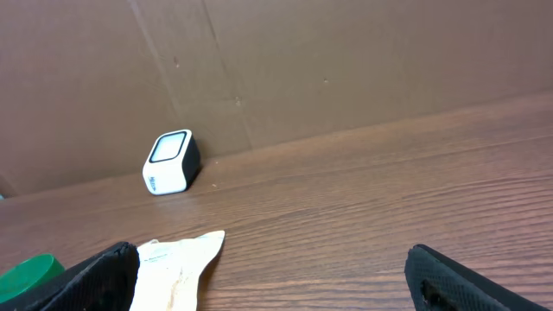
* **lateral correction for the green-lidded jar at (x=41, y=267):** Left 254 mm
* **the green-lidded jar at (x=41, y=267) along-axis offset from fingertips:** 150 mm
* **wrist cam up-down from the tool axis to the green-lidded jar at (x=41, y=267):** Down 166 mm
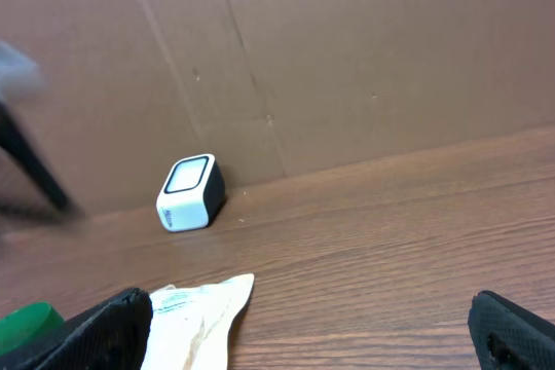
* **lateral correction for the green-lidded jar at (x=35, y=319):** Left 253 mm
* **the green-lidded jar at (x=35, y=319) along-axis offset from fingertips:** 148 mm
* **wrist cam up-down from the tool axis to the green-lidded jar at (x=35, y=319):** Down 165 mm
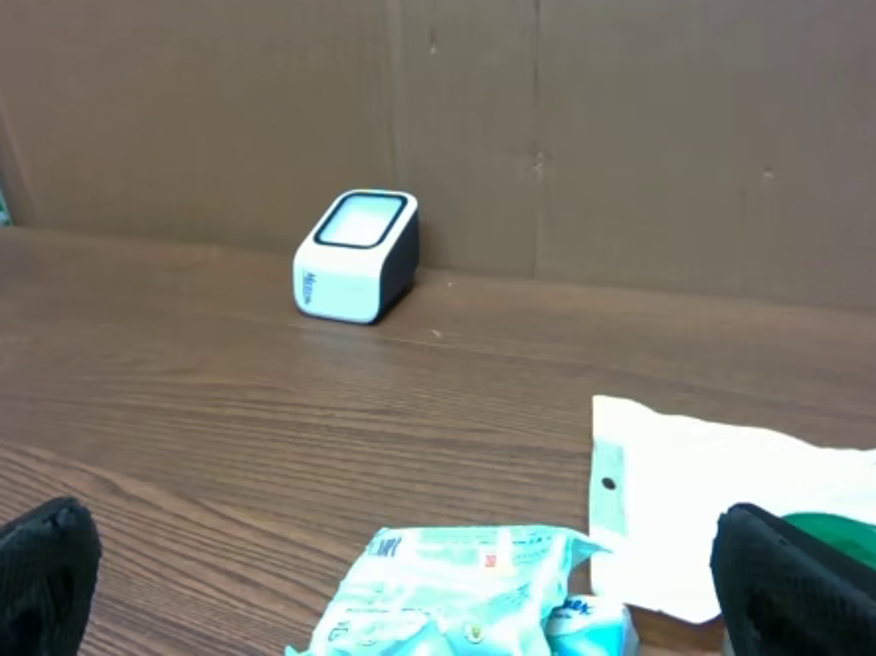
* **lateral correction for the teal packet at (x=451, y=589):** Right 16 mm
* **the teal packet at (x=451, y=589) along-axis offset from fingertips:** 116 mm
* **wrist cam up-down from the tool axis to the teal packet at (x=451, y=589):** Down 145 mm
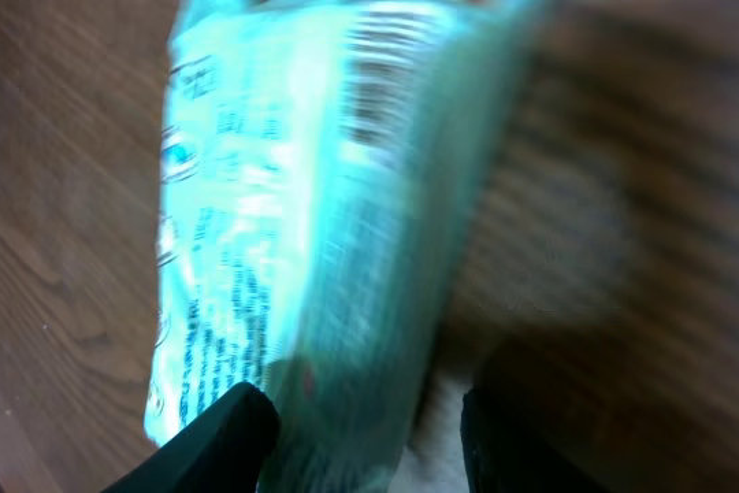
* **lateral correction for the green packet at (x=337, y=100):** Left 6 mm
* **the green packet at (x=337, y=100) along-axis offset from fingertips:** 32 mm
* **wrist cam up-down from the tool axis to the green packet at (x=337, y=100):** Up 59 mm
